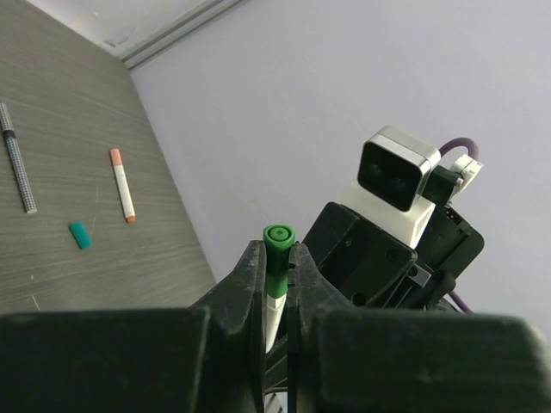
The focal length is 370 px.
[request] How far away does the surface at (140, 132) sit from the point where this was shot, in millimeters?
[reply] 693 mm
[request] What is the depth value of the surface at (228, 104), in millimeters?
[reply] 741 mm
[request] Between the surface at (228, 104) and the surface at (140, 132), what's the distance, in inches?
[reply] 6.9 in
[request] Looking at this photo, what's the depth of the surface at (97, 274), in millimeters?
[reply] 429 mm
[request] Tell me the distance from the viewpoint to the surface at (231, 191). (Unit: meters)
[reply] 0.730 m
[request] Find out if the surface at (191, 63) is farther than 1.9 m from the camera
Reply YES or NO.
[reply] NO
